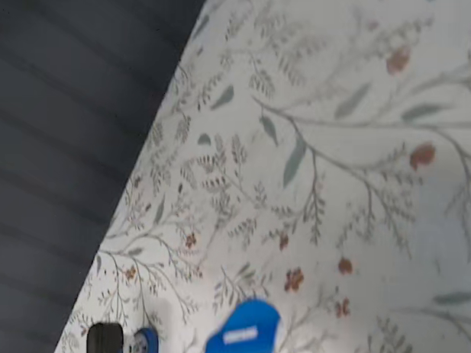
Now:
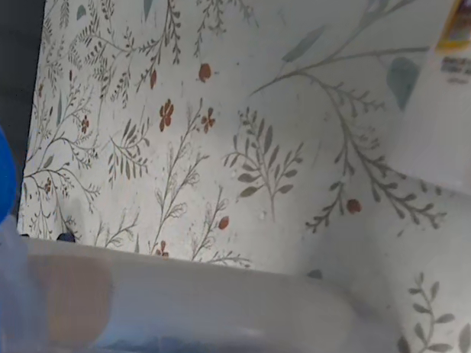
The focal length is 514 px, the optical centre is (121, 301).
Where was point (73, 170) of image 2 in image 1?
[168, 274]
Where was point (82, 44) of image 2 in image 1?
[201, 169]
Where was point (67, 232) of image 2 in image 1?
[149, 328]
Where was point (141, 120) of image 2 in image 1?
[263, 270]
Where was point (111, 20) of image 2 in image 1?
[241, 166]
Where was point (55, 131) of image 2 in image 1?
[150, 228]
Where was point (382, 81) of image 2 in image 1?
out of view
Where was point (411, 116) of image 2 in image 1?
out of view
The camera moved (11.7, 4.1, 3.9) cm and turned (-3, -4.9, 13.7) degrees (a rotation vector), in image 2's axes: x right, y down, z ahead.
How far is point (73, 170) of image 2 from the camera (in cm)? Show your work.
Same point in image 1: (168, 274)
Lens distortion: small, but non-square pixels can throw off triangulation
Estimated depth ≈ 44.4 cm
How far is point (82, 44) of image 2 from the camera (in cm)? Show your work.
Same point in image 1: (201, 169)
Lens distortion: small, but non-square pixels can throw off triangulation
Estimated depth ≈ 43.9 cm
